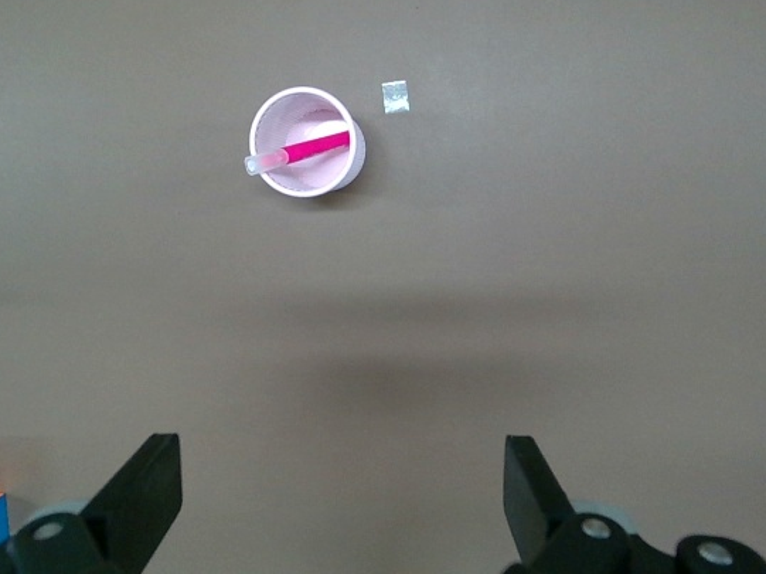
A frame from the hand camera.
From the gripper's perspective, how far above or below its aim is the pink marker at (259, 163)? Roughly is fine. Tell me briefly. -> Just 10 cm up.
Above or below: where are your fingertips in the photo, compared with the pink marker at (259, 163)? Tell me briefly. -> The fingertips appear below the pink marker at (259, 163) in the photo.
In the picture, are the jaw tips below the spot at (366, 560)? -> No.
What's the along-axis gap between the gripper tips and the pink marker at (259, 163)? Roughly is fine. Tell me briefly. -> That'd be 29 cm.
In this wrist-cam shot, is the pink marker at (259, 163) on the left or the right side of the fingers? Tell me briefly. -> Left!
